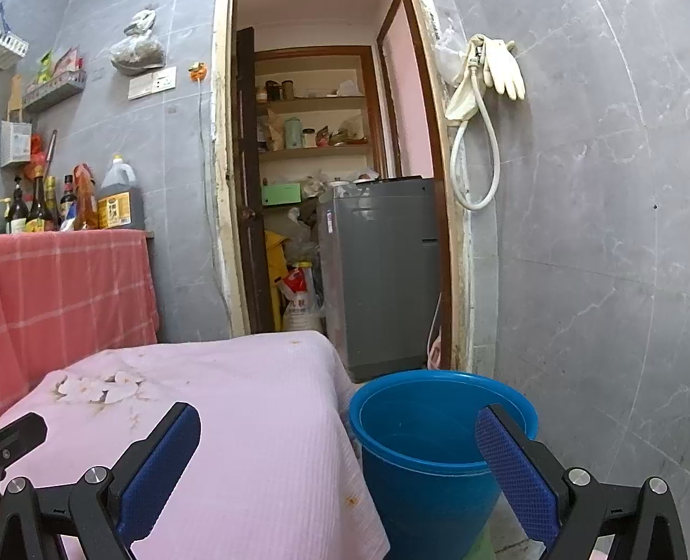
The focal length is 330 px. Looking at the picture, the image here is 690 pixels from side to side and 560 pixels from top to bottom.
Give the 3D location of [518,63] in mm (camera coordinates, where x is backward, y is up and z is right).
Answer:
(-679, 616, 484)

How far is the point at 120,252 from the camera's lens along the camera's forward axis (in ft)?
2.151

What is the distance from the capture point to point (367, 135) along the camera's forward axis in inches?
85.61

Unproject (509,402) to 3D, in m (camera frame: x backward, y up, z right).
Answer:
(-0.444, -0.185, 0.260)

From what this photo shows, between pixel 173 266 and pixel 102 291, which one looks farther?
pixel 173 266

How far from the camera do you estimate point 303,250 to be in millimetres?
1956

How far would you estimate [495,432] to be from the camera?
0.089 m

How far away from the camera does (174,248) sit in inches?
34.66

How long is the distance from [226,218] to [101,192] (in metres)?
0.409

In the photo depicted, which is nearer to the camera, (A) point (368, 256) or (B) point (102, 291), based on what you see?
(B) point (102, 291)

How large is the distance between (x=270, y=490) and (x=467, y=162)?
1027 millimetres

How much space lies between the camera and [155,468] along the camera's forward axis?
69 mm

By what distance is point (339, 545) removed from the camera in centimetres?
17.5

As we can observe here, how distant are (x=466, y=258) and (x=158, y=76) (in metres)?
1.164

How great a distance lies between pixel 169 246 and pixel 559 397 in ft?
3.828

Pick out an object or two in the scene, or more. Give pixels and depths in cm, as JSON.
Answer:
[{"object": "blue bucket", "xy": [431, 467], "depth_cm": 29.5}]

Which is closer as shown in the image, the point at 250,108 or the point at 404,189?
the point at 404,189

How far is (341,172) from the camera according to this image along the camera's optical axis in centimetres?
222.5
